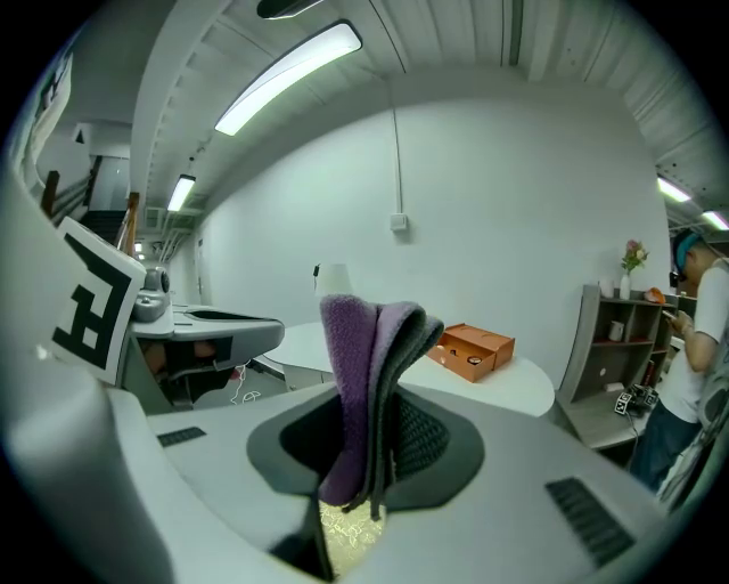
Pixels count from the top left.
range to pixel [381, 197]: 0.921 meters
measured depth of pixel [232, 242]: 1.743 meters
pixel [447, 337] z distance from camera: 0.642 meters
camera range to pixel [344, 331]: 0.091 meters
